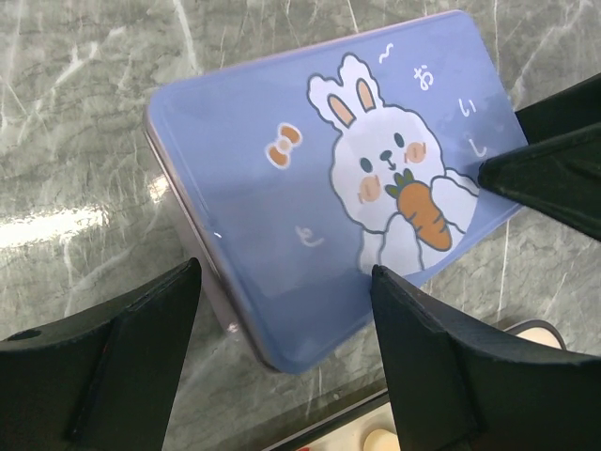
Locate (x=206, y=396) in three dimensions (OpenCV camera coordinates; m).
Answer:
(-0.048, 0.088, 0.189)

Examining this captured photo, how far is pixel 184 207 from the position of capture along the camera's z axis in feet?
0.423

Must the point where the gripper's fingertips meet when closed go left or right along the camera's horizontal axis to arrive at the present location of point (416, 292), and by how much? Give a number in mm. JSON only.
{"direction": "right", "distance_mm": 41}

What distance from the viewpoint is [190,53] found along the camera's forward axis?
190mm

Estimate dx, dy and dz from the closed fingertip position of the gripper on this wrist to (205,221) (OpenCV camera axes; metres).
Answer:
(-0.027, -0.020, -0.022)

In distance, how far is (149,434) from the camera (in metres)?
0.103

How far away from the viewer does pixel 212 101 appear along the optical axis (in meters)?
0.132

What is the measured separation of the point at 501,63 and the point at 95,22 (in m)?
0.290

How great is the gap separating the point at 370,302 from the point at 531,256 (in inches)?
8.93

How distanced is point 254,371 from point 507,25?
0.328 m

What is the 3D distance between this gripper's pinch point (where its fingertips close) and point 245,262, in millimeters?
23

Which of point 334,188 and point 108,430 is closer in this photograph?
point 108,430

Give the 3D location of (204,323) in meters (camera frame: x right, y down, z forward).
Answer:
(-0.049, 0.050, 0.190)

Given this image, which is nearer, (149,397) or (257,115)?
(149,397)

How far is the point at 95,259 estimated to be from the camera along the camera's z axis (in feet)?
0.556

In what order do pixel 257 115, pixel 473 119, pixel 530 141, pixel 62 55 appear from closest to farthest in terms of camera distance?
pixel 257 115 < pixel 62 55 < pixel 473 119 < pixel 530 141

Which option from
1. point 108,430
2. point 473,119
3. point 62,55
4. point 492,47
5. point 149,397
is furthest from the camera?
point 492,47

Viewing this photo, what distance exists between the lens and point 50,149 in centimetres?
16.3

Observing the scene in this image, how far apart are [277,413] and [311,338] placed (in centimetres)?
9.5

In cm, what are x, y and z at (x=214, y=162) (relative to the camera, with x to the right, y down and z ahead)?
(-3.0, -2.3, 13.0)

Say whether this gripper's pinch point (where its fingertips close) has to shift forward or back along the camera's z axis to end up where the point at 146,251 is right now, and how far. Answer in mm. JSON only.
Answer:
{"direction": "forward", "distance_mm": 30}

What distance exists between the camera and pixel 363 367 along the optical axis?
9.09 inches

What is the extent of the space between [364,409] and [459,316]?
0.475 feet

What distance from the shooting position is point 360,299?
14.9 cm

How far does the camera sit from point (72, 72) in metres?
0.167
